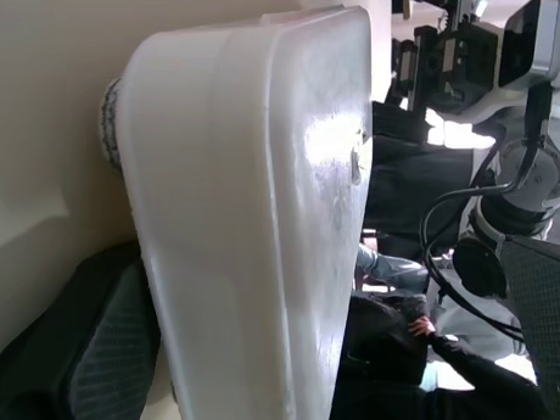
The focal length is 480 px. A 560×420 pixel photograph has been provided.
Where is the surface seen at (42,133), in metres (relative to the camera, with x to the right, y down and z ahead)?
(-0.036, -0.012, 0.075)

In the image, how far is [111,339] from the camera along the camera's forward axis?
0.07 meters

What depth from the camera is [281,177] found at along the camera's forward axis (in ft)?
0.21

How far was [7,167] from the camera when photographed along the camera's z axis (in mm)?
70

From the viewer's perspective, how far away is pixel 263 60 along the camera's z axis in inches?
2.46

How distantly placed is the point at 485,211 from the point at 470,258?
0.178 feet

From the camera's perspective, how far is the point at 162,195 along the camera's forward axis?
6.6 centimetres

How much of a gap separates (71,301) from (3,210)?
0.056 feet

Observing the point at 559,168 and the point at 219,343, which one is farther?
the point at 559,168

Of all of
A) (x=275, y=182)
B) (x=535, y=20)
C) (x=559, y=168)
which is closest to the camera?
(x=275, y=182)

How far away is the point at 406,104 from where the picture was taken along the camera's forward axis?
30.9 cm

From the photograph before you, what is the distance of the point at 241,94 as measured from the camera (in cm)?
6.1

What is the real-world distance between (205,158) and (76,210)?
0.03 meters

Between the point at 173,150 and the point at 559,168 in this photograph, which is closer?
the point at 173,150

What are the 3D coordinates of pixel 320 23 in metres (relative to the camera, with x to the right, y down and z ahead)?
(0.007, -0.032, 0.082)

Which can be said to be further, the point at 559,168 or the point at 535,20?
the point at 559,168

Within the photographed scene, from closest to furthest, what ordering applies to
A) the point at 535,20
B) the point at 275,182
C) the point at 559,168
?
the point at 275,182, the point at 535,20, the point at 559,168

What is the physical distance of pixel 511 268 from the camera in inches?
3.81

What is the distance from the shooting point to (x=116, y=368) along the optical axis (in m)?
0.07

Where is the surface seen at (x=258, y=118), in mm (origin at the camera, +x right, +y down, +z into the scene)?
(-3, -11, 61)

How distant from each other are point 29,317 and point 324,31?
0.07m

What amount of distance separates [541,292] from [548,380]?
1.5cm
